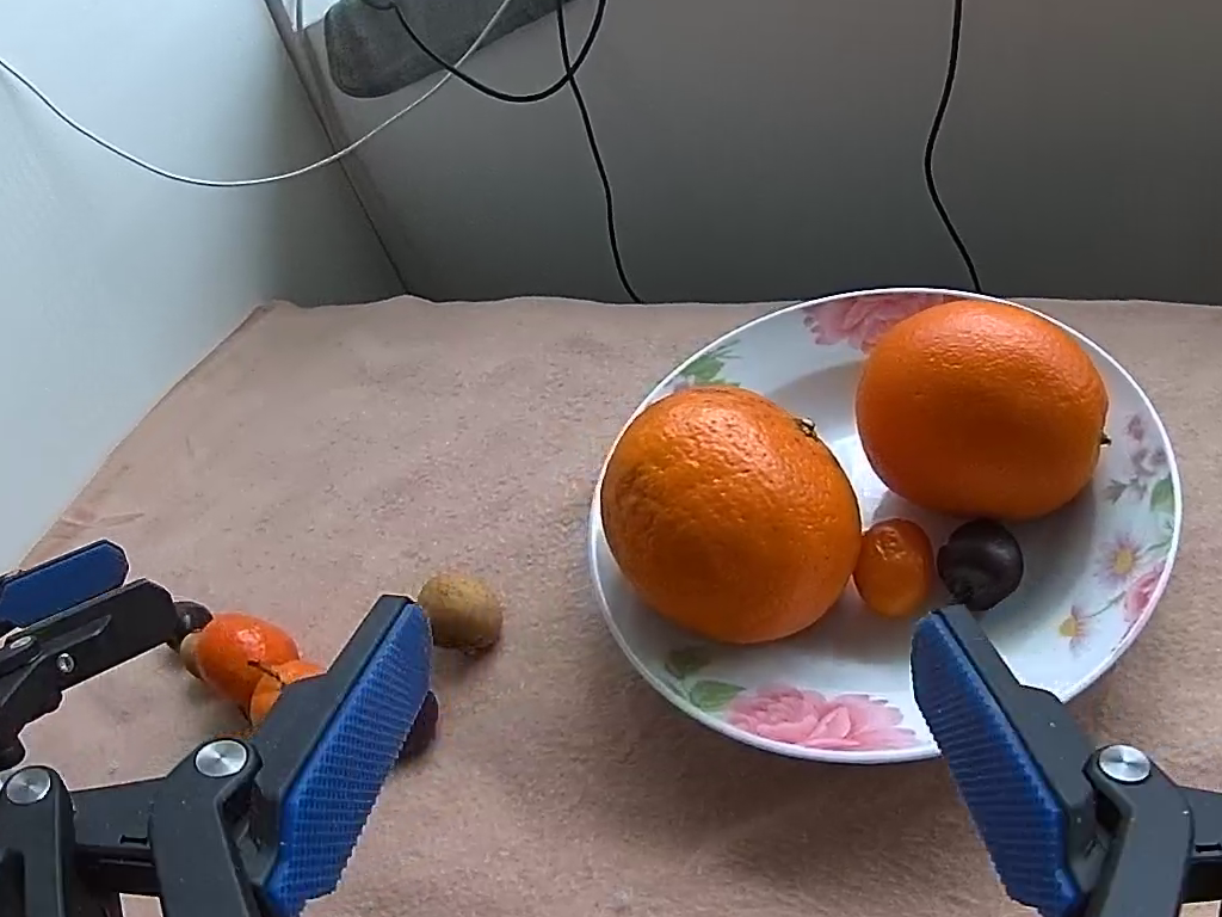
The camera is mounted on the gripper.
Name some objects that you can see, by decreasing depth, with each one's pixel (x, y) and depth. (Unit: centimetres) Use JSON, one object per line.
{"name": "brown round nut", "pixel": [463, 613], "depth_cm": 22.8}
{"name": "small orange tangerine", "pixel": [265, 693], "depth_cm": 20.6}
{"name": "small orange tangerine", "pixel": [894, 571], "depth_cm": 19.1}
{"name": "dark purple round fruit", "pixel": [980, 564], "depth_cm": 18.5}
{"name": "large orange fruit", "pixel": [964, 407], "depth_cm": 18.1}
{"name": "white floral plate", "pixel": [1097, 568], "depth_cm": 17.2}
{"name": "large orange fruit", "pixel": [726, 511], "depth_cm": 16.7}

